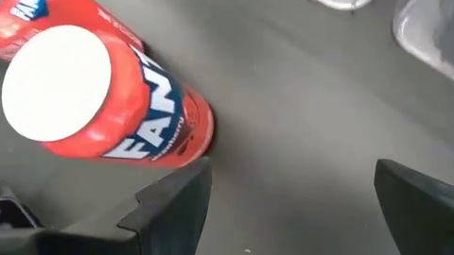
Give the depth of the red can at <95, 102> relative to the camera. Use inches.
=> Approximately 5.3 in.
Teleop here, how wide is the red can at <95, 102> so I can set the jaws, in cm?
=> Approximately 5.9 cm.
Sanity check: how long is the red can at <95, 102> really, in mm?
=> Approximately 130 mm.
